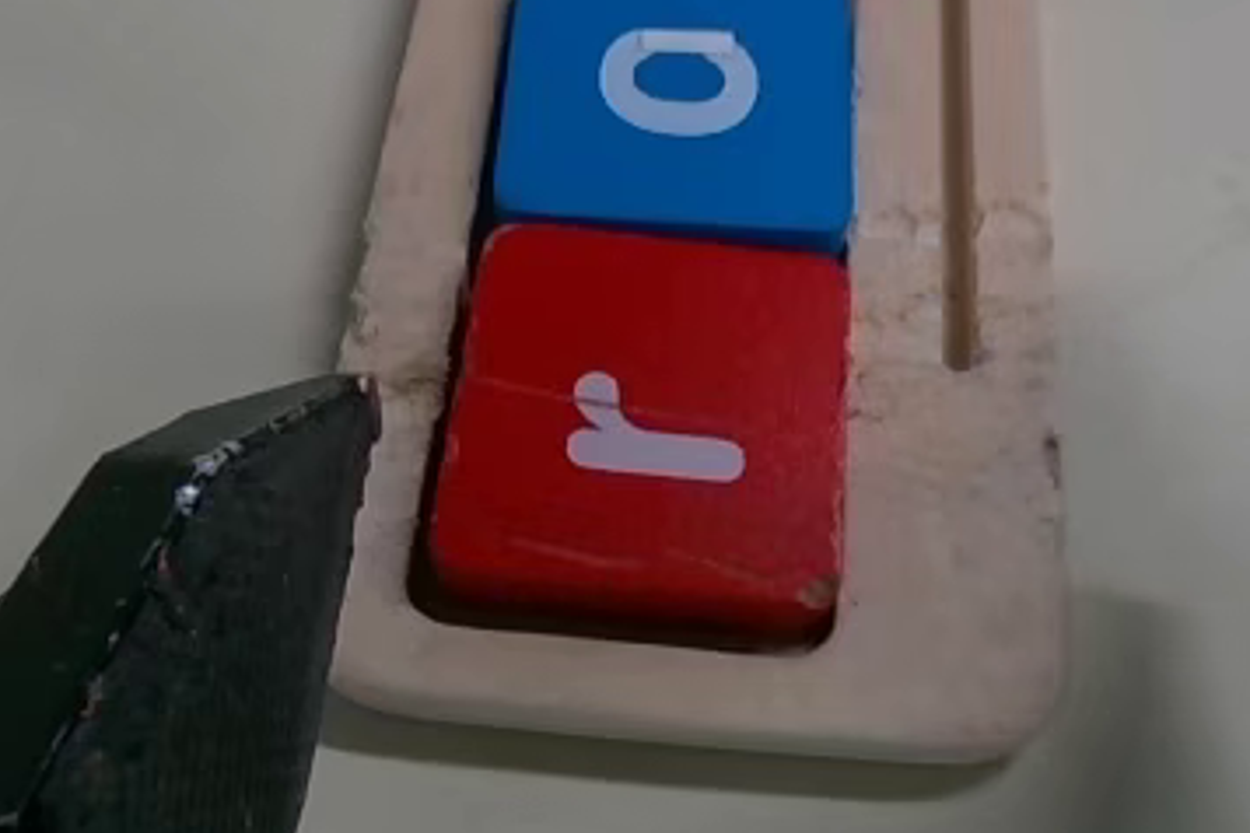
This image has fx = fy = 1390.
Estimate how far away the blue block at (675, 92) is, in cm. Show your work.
True size ≈ 3.1 cm
Edges: (507, 76), (852, 109)
Size in the image = √((852 - 507)² + (109 - 76)²) = 347 px
Depth = focal length × true size / size in the image = 1390 × 3.1 / 347 = 12.4 cm
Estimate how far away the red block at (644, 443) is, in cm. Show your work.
True size ≈ 3.2 cm
Edges: (625, 628), (667, 238)
Size in the image = √((667 - 625)² + (628 - 238)²) = 392 px
Depth = focal length × true size / size in the image = 1390 × 3.2 / 392 = 11.3 cm
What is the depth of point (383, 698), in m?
0.104
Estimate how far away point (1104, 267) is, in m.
0.138
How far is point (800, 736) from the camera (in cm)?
10.3
